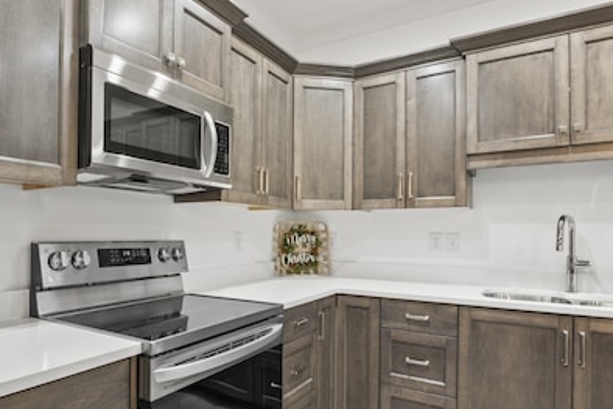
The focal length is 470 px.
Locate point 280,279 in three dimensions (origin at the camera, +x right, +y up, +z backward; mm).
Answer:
(-177, -497, -3072)

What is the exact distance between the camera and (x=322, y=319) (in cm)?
252

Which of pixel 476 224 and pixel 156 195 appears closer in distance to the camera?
pixel 156 195

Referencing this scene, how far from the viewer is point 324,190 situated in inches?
119

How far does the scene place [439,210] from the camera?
308 centimetres

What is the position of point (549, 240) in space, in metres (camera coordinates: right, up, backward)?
(1.34, -0.21, -2.78)

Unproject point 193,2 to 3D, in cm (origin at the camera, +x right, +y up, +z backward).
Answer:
(-49, 86, -202)

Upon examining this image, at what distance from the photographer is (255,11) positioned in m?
3.17

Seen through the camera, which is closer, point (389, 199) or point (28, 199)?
point (28, 199)

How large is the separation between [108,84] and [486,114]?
1.99m

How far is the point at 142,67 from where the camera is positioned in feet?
5.53

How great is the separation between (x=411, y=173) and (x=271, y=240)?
100cm

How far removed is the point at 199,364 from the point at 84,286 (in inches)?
25.5

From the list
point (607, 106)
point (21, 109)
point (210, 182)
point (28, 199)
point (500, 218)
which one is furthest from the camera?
point (500, 218)

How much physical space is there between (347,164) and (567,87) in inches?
46.8

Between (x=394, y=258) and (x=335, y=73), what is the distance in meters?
1.26

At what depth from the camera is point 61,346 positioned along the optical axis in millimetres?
1243

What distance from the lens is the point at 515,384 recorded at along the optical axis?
7.47 ft

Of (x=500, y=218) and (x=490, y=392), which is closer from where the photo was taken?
(x=490, y=392)

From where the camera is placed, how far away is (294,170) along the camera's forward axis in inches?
116

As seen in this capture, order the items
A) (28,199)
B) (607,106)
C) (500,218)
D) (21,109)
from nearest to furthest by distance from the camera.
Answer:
(21,109) → (28,199) → (607,106) → (500,218)

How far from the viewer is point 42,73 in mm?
1403

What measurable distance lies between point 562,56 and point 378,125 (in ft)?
3.18
